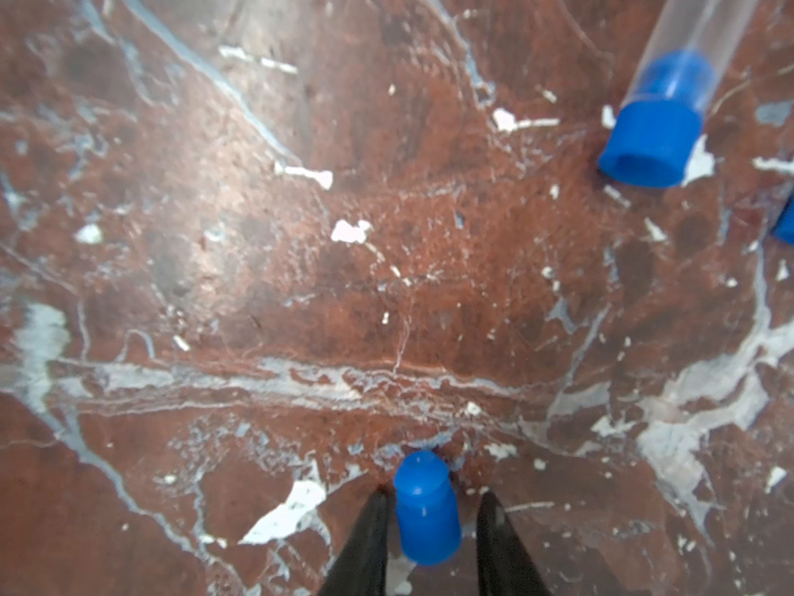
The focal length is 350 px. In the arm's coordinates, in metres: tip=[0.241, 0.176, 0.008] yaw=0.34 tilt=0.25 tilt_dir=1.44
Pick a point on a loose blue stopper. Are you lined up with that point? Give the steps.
Loose blue stopper: at (426, 514)
Spot straight below the gripper: (432, 507)
Offset right in the picture ≈ -0.002 m
Offset up in the picture ≈ 0.005 m (as if seen from straight overhead; perspective puts the point's pixel below the landing spot)
Picture right, in the arm's axes = (cos(yaw), sin(yaw)) = (cos(0.34), sin(0.34)) = (0.943, 0.333)
Picture up, in the arm's axes = (-sin(yaw), cos(yaw)) = (-0.333, 0.943)
Move = offset right · picture right + offset up · picture up = -0.002 · (0.943, 0.333) + 0.005 · (-0.333, 0.943) = (-0.004, 0.004) m
Goal = tip + move = (0.241, 0.176) + (-0.004, 0.004) = (0.237, 0.180) m
Distance to move = √((-0.004)² + 0.004²) = 0.006 m
Lined up (within 0.02 m)? 0.006 < 0.02, so yes
